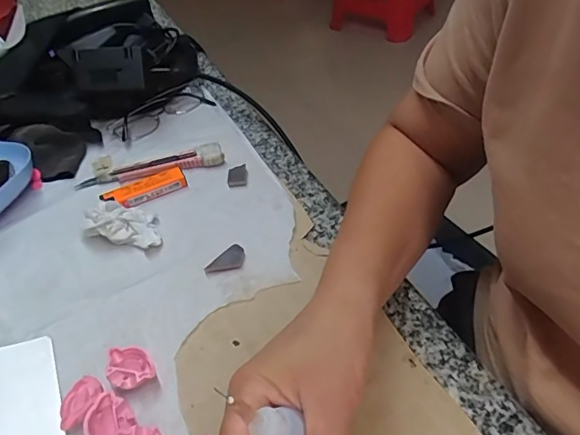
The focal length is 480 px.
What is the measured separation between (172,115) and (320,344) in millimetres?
399

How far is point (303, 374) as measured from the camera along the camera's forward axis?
236 mm

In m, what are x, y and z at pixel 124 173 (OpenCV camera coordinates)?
(-0.167, -0.045, 0.485)

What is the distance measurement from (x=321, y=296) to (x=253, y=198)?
0.617ft

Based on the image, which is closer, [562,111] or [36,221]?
[562,111]

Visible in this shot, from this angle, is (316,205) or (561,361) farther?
(316,205)

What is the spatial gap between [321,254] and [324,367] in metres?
0.16

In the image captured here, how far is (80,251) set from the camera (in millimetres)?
421

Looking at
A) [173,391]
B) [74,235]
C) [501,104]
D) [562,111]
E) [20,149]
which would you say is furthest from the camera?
[20,149]

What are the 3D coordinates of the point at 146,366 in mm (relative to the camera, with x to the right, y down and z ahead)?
(-97, 101, 326)

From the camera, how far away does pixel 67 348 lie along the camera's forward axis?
35.3 cm

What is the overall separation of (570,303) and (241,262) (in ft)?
0.77

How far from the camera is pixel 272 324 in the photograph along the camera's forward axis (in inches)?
13.92

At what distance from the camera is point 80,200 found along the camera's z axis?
0.47 metres

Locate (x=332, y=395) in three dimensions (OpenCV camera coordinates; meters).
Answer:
(0.021, 0.086, 0.233)

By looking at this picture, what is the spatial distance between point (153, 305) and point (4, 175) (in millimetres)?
262

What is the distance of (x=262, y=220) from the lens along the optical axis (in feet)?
1.40

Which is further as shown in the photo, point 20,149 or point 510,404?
point 20,149

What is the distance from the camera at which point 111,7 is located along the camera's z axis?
0.63 metres

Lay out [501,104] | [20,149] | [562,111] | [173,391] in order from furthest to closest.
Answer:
1. [20,149]
2. [173,391]
3. [501,104]
4. [562,111]

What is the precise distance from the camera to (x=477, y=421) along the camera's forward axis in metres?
0.29

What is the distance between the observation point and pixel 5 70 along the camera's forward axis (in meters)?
0.57

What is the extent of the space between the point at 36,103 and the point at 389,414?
1.638ft
